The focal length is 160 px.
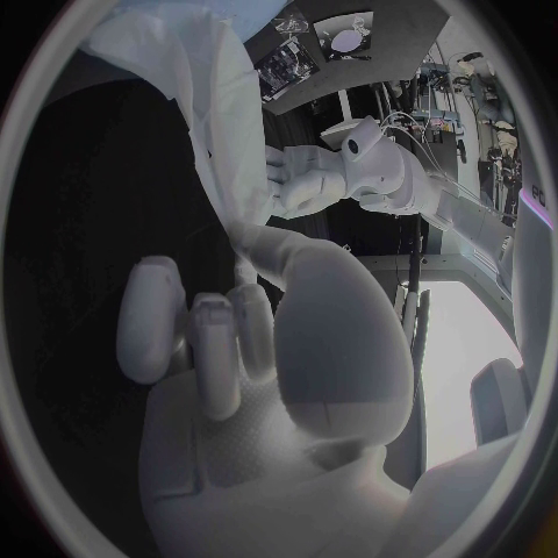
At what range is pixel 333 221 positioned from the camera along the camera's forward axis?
2.73m

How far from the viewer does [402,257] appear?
2262 mm

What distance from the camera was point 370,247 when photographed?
2635mm

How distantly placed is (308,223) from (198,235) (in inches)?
55.24

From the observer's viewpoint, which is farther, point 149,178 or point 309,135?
point 309,135

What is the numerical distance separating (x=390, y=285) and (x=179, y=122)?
2675 millimetres

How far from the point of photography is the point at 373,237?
252.5 centimetres

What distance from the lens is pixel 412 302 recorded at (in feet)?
1.42

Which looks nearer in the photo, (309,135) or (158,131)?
(158,131)

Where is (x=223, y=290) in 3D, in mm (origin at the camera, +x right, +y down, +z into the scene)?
(-248, 45, 736)

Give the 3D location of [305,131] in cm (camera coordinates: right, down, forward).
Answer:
(41.2, -158.9, 173.5)

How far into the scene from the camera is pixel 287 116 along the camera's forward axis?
128.7 cm

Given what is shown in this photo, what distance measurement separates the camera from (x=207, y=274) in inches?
25.82

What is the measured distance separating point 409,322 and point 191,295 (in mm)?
826

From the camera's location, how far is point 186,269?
566 millimetres

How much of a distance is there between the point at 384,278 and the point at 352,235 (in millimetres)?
924

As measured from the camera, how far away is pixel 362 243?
8.829 feet

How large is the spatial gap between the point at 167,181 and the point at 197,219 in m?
0.18

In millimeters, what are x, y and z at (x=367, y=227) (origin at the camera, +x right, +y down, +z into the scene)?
(1709, -754, 2506)

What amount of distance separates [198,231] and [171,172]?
0.745 ft
